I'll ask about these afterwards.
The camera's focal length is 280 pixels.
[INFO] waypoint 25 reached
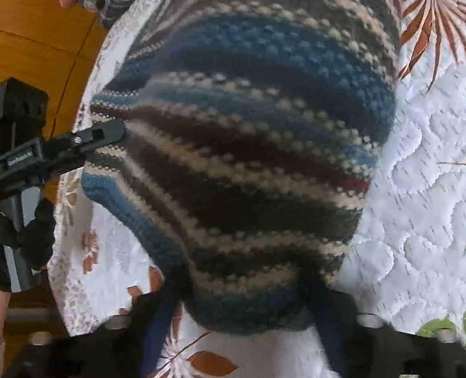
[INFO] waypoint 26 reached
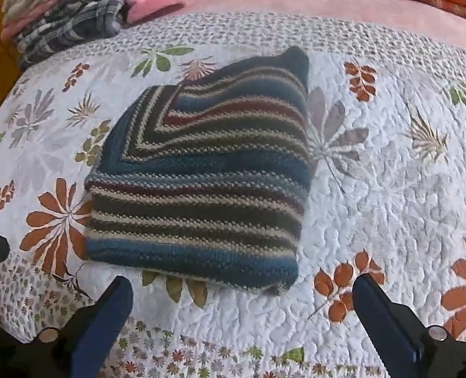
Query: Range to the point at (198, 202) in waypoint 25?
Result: It's 10cm away.
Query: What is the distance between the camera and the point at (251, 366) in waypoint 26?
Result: Roughly 23cm.
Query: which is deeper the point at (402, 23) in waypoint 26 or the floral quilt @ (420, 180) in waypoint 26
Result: The farther one is the point at (402, 23) in waypoint 26.
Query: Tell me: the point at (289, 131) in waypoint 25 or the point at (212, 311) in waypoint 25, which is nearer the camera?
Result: The point at (289, 131) in waypoint 25, by the look of it.
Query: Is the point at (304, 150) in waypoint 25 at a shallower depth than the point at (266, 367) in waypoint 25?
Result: Yes
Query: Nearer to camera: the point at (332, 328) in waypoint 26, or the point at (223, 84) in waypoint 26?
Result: The point at (332, 328) in waypoint 26.
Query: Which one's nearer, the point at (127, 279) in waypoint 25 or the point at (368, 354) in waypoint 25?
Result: The point at (368, 354) in waypoint 25 is nearer the lens.
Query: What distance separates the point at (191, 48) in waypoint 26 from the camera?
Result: Roughly 48cm.
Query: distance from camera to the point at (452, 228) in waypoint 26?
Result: Roughly 25cm.
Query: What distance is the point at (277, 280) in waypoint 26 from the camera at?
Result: The camera is 22cm from the point at (277, 280) in waypoint 26.
